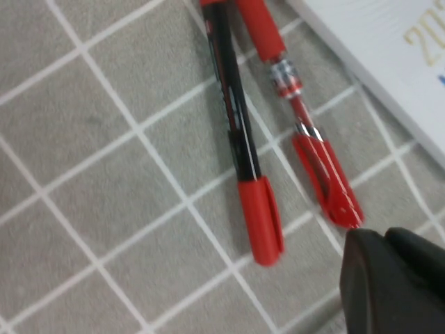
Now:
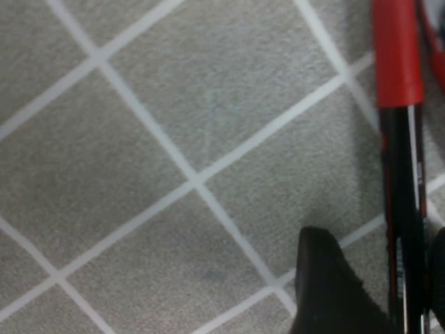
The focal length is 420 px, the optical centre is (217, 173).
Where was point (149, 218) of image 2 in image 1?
[47, 75]
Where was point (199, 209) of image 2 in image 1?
[83, 70]
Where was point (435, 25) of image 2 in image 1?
out of view
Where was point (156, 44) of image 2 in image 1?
out of view
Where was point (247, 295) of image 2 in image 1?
[118, 135]
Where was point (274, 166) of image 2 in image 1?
[134, 43]
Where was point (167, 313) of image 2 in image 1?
[60, 147]
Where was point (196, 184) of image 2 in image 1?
[82, 50]
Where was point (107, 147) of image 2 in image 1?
[19, 21]
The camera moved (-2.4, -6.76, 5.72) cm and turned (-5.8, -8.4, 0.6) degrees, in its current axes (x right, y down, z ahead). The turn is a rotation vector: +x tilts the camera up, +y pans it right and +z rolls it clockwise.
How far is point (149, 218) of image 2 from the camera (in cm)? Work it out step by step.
Match in image 1: (47, 75)
Lens distortion: small
Without the rotation = (47, 75) rotated by (5.8, 8.4, -0.6) degrees = (110, 36)
Disparity in y = 36 - 218 = -182 px
Pixels from centre = 36 - 173 = -137 px
Depth = (focal length * move down - pixels from centre * move ahead) / disparity = (420 * (-6.76) - (-137) * 5.72) / (-182) = (-2839.2 - (-783.64)) / (-182) = -2055.56 / (-182) = 11.3 cm
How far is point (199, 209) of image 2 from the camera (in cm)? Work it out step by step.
Match in image 1: (83, 70)
Lens distortion: small
Without the rotation = (83, 70) rotated by (5.8, 8.4, -0.6) degrees = (144, 29)
Disparity in y = 29 - 209 = -180 px
Pixels from centre = 29 - 173 = -144 px
Depth = (focal length * move down - pixels from centre * move ahead) / disparity = (420 * (-6.76) - (-144) * 5.72) / (-180) = (-2839.2 - (-823.68)) / (-180) = -2015.52 / (-180) = 11.2 cm
